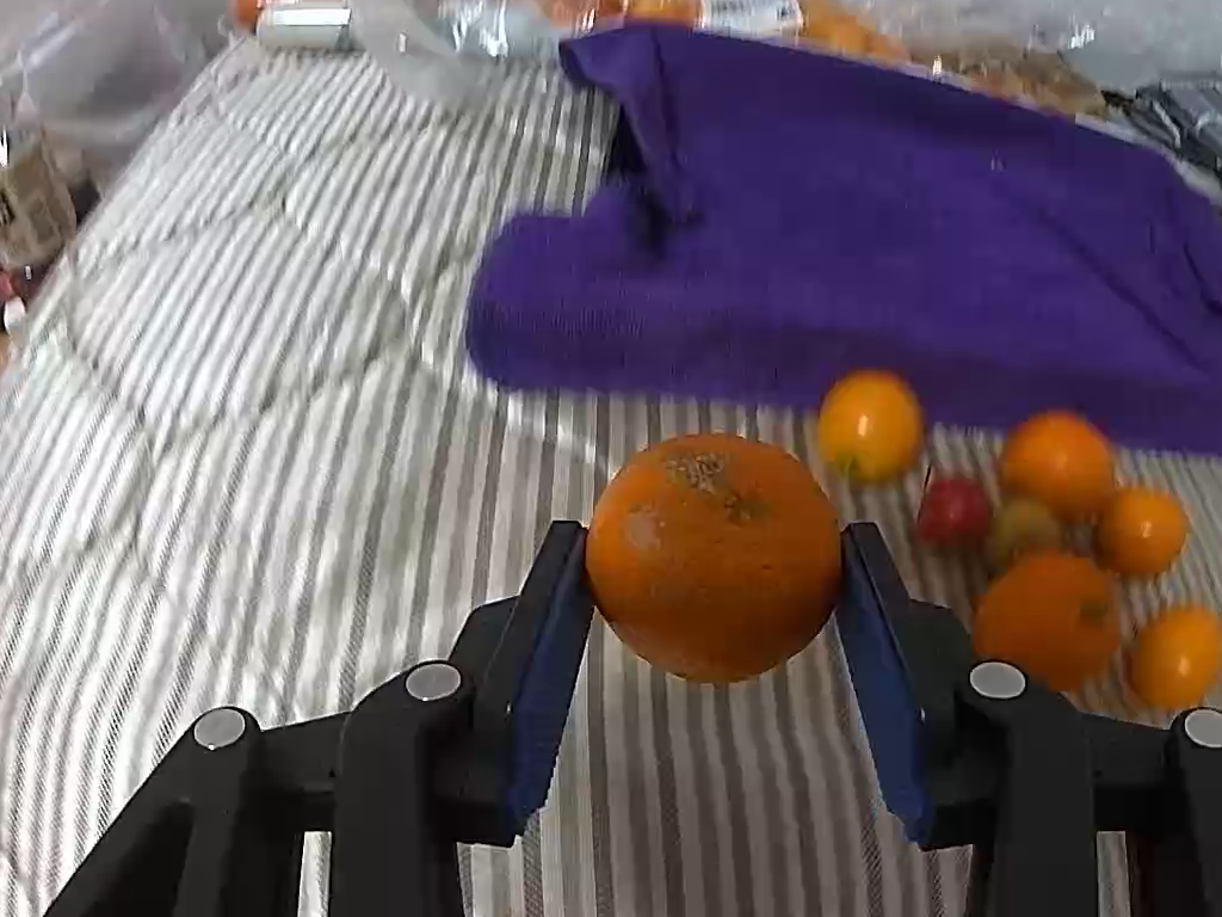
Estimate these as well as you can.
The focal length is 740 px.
the large orange width, estimated (cm) ... 3.9
less depth (the striped bedcover vs the large orange) ... large orange
